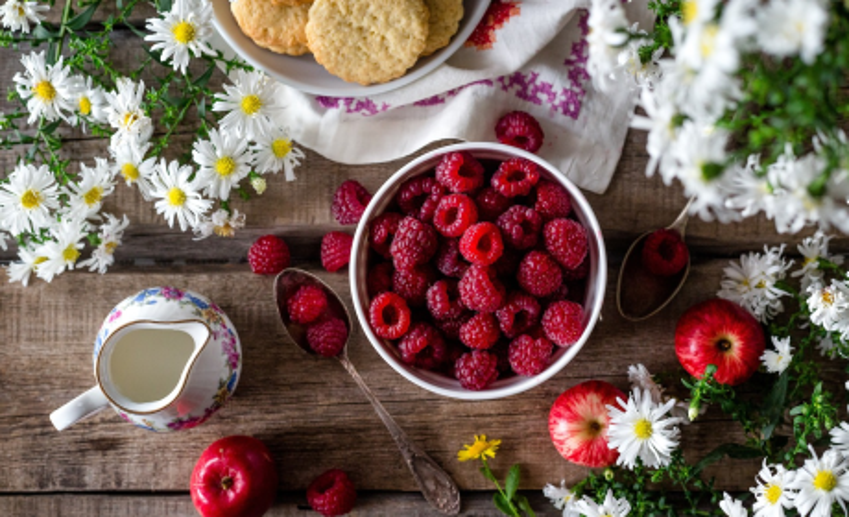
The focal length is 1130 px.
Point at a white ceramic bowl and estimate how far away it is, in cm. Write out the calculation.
Pixel: (436, 377)
Opposite edges: (351, 274), (606, 277)
Size in the image = √((606 - 351)² + (277 - 274)²) = 255 px
True size ≈ 12.2 cm
Distance from the camera = focal length × true size / size in the image = 1130 × 12.2 / 255 = 54.1 cm
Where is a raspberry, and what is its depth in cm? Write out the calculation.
Pixel: (412, 244)
Opposite edges: (399, 268), (425, 224)
Size in the image = √((425 - 399)² + (268 - 224)²) = 51 px
True size ≈ 2.4 cm
Distance from the camera = focal length × true size / size in the image = 1130 × 2.4 / 51 = 53.2 cm
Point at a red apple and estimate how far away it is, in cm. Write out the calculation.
Pixel: (720, 340)
Opposite edges: (678, 322), (759, 359)
Size in the image = √((759 - 678)² + (359 - 322)²) = 89 px
True size ≈ 4.4 cm
Distance from the camera = focal length × true size / size in the image = 1130 × 4.4 / 89 = 55.9 cm
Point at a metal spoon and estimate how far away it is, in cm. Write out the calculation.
Pixel: (646, 285)
Opposite edges: (626, 318), (693, 198)
Size in the image = √((693 - 626)² + (318 - 198)²) = 137 px
True size ≈ 7.1 cm
Distance from the camera = focal length × true size / size in the image = 1130 × 7.1 / 137 = 58.6 cm
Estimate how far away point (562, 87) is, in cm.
58.2
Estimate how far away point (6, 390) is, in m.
0.605
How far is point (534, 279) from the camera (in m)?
0.529
